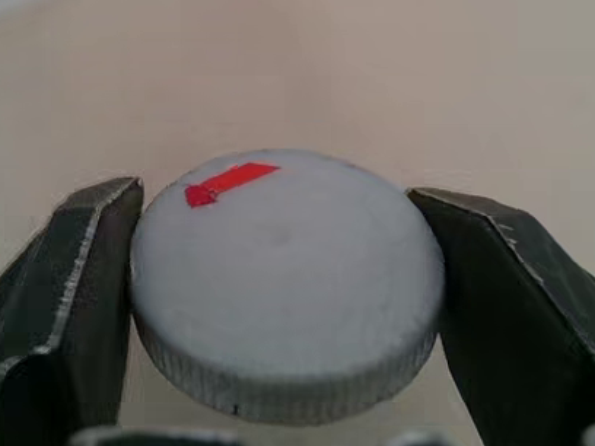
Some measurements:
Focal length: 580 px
What's the range from the camera to the grey lid?
(A) 4.2 centimetres
(B) 7.8 centimetres
(C) 2.2 centimetres
Answer:
(B)
Would you say the grey lid is wider than 10 centimetres?
(A) No
(B) Yes
Answer:
(A)
